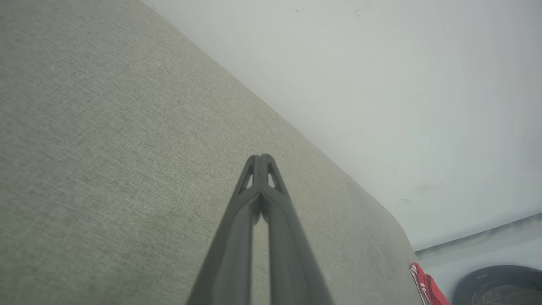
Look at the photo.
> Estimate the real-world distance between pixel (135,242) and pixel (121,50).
22.3 cm
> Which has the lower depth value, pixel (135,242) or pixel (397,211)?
pixel (135,242)
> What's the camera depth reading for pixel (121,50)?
24.5 cm
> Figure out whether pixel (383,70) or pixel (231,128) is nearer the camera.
pixel (231,128)
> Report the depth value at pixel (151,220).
16.4 cm
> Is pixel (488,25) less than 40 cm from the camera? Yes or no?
no
